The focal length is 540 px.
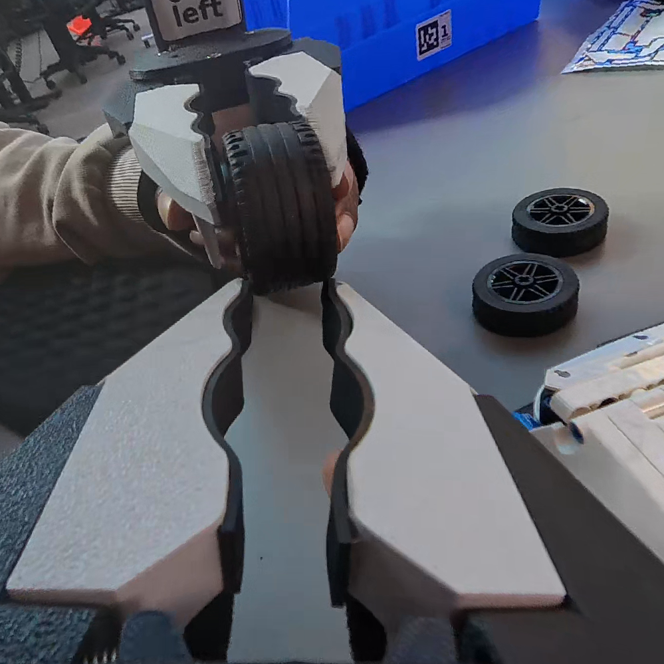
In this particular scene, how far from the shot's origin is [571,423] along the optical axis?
0.15 m

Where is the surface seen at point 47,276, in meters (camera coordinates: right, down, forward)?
(-0.187, -0.037, 0.335)

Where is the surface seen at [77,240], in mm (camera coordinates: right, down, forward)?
(-161, -57, 323)

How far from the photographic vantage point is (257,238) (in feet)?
0.41

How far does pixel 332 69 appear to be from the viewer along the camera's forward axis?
0.19 meters

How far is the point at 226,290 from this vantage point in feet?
0.40

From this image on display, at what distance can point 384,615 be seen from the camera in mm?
75

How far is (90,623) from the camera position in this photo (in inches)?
2.28

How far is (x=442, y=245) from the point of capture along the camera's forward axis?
0.29 meters

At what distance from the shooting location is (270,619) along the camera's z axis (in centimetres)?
16.7

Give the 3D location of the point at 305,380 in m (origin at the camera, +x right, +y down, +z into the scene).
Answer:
(-0.014, 0.022, 0.241)

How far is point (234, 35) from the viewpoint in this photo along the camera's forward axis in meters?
0.25
